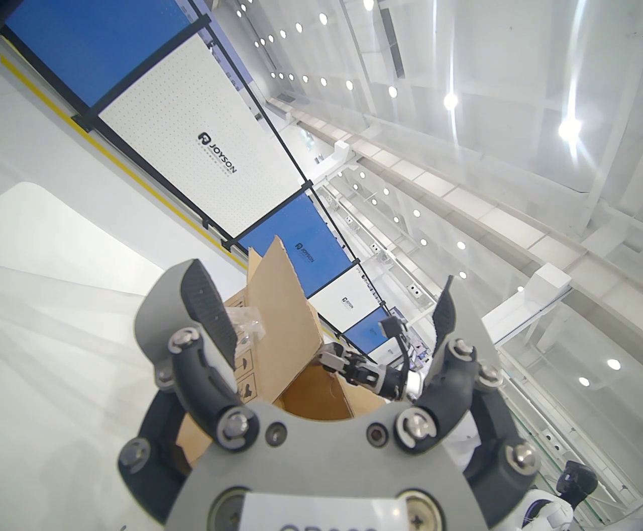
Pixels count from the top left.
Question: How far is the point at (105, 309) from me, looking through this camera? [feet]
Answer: Approximately 1.1 feet

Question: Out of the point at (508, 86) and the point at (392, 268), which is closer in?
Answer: The point at (508, 86)

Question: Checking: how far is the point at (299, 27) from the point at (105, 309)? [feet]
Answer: Approximately 33.2 feet

